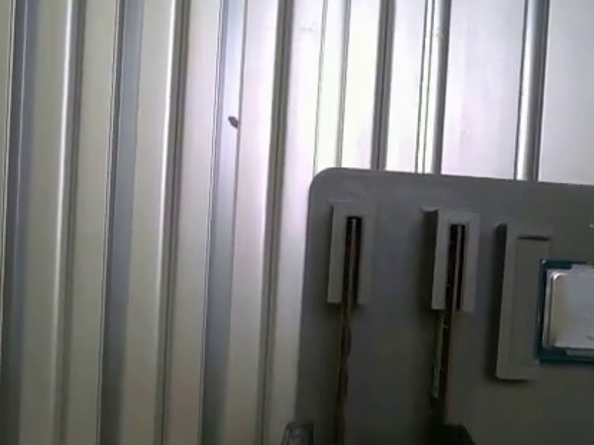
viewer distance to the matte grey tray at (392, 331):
21 centimetres
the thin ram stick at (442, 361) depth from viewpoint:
20 centimetres
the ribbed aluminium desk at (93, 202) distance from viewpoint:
23 centimetres
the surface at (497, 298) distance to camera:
21 centimetres
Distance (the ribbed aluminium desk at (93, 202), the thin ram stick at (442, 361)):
15 centimetres
